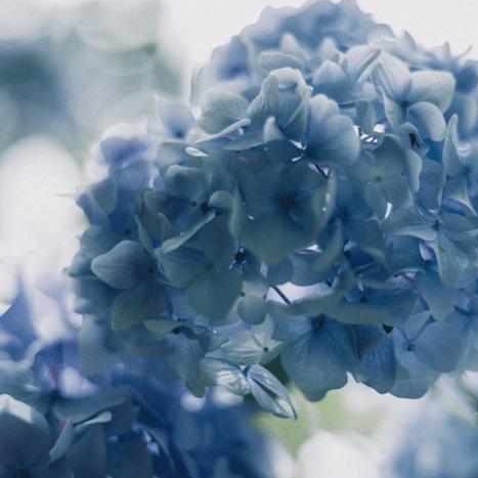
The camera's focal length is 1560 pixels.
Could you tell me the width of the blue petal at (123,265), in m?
0.019 m

